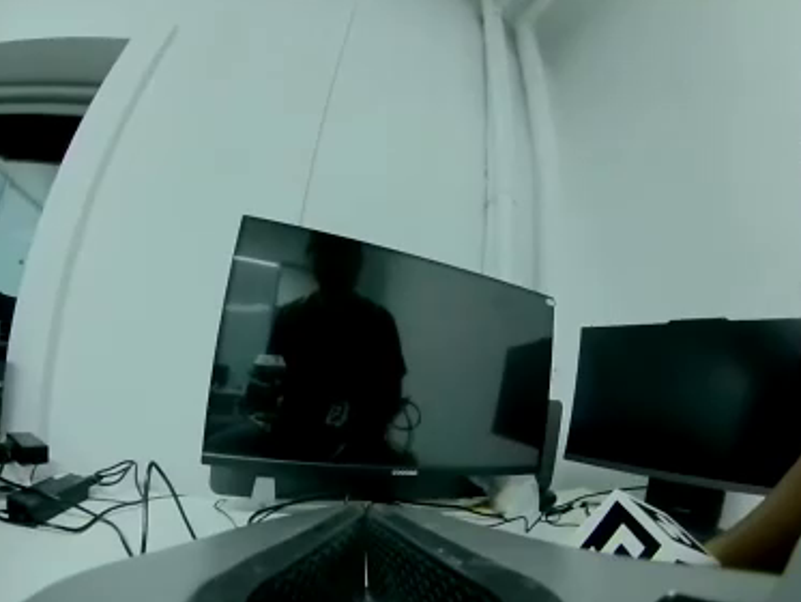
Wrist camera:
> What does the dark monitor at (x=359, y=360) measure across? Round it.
36cm
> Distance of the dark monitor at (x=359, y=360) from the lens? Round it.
49cm
